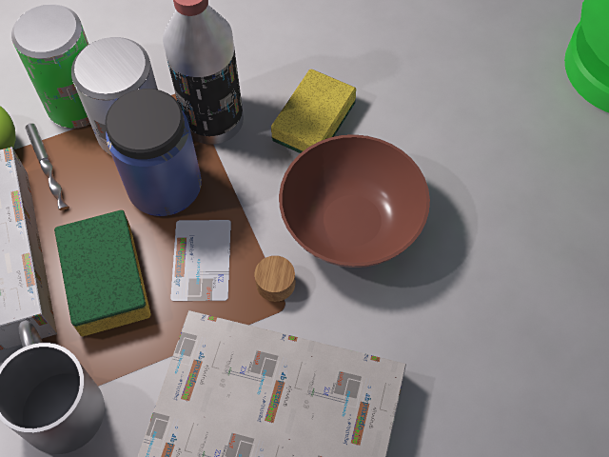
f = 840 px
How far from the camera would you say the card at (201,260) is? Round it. Roughly 32 inches from the viewpoint.
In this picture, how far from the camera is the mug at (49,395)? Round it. Roughly 29 inches from the viewpoint.
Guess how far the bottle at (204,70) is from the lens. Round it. Approximately 30 inches.
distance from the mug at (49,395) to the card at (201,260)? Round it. Looks like 7 inches.
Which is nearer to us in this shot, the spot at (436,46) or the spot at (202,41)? Looks like the spot at (202,41).
